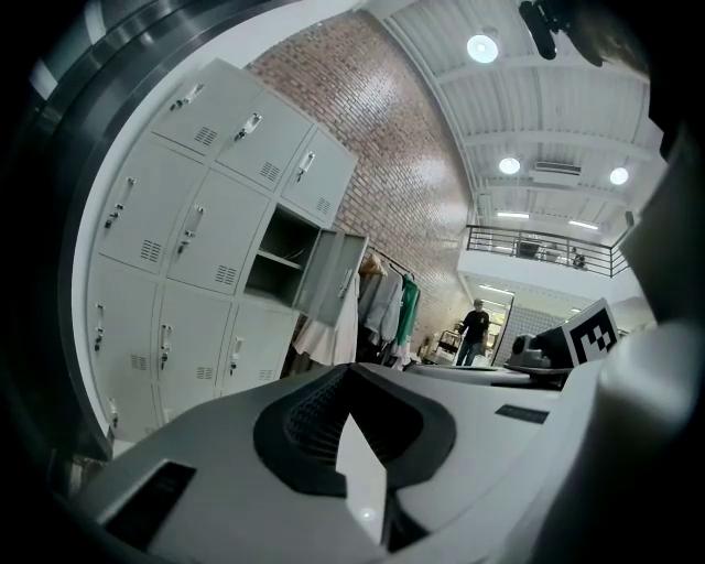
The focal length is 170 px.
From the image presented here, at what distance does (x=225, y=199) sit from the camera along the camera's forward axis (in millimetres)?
477

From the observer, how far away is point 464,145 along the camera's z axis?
3.274 metres

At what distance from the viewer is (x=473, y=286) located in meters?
5.010

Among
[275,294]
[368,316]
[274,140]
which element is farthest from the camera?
[368,316]

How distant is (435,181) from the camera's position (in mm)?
2470

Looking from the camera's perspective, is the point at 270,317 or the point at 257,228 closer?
the point at 257,228

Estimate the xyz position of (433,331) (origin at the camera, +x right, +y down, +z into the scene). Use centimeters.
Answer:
(212.4, 134.6, 393.6)

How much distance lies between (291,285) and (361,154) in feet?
4.445

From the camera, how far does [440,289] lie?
3584 mm

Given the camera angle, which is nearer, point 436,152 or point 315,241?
point 315,241

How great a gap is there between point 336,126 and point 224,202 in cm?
122.6

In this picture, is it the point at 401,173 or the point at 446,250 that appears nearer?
the point at 401,173

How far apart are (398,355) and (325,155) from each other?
2026mm

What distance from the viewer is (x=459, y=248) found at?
4248mm

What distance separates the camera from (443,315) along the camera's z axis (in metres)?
4.270

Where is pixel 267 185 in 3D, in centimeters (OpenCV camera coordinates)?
(-33.4, -37.2, 56.6)

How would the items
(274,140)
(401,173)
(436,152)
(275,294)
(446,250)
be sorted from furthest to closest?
(446,250) → (436,152) → (401,173) → (275,294) → (274,140)

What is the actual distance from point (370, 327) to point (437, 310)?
3.202 meters

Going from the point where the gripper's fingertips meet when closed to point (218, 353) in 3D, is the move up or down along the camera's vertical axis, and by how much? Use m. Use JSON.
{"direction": "down", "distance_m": 0.256}

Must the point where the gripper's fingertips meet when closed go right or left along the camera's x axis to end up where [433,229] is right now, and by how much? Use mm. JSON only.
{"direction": "right", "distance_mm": 1438}

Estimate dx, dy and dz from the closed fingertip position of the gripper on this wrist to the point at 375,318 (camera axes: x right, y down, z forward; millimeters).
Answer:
(187, 274, 1223)

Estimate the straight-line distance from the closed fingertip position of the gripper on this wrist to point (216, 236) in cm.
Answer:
65.1

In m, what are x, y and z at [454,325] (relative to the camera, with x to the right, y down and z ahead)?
(3.708, 1.673, 5.303)

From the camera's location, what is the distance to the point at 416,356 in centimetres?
348.7

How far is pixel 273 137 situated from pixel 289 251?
0.614 meters

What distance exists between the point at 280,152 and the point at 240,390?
1103 millimetres

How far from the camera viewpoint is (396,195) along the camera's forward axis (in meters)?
1.785
